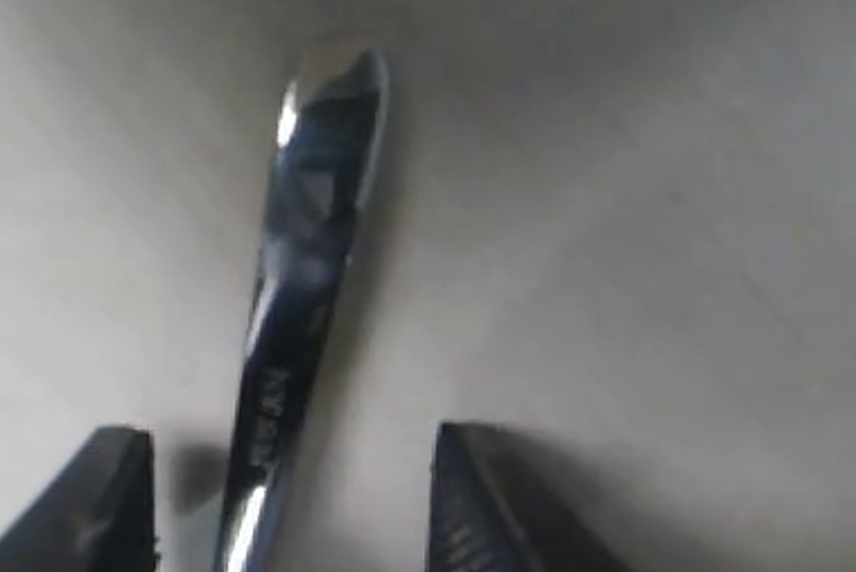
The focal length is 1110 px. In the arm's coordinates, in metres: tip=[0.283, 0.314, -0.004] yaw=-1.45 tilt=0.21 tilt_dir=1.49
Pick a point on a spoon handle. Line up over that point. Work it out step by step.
Spoon handle: pixel (299, 267)
Spot straight below the gripper: (298, 494)
Offset right in the image ≈ -0.001 m
Offset up in the image ≈ 0.026 m
Image right, in the arm's axes = (cos(yaw), sin(yaw)) = (cos(-1.45), sin(-1.45)) = (0.121, -0.993)
Image up, in the arm's axes = (-sin(yaw), cos(yaw)) = (0.993, 0.121)
Move = offset right × image right + offset up × image up = -0.001 × (0.121, -0.993) + 0.026 × (0.993, 0.121) = (0.026, 0.004) m
New position = tip + move = (0.283, 0.314) + (0.026, 0.004) = (0.309, 0.318) m
Length of the move = √(0.026² + 0.004²) = 0.026 m
Lined up before moving (within 0.02 m)? 0.026 ≥ 0.02, so no
